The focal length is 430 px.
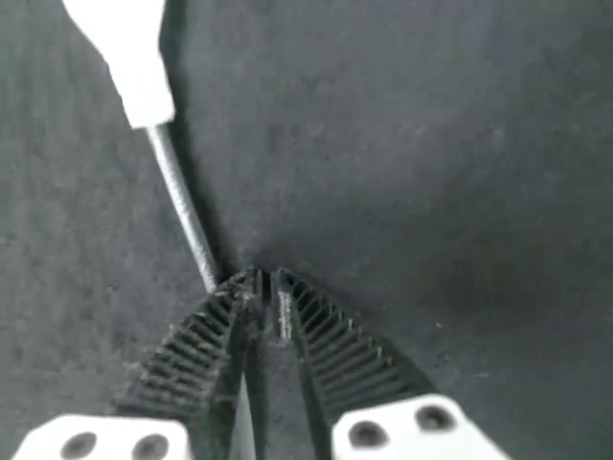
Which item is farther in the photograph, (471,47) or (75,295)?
(75,295)

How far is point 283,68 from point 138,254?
0.203 ft

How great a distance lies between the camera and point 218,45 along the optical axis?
10.0 cm

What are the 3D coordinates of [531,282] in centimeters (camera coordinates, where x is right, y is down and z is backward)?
(6.3, 1.6, -12.0)

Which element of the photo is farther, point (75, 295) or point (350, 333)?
point (75, 295)

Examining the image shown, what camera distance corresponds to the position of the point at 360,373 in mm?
90

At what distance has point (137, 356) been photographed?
0.422ft

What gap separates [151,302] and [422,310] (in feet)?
0.25

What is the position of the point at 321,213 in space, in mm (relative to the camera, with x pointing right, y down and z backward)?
(5, -3, -114)

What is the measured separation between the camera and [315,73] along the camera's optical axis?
4.03 inches

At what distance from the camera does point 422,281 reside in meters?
0.12

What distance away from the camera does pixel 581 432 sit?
0.453 ft

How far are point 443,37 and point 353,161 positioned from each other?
0.113 ft

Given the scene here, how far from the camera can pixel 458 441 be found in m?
0.07

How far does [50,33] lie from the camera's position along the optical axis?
9.9cm

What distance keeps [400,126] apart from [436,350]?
66mm

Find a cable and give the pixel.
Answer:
(182, 206)
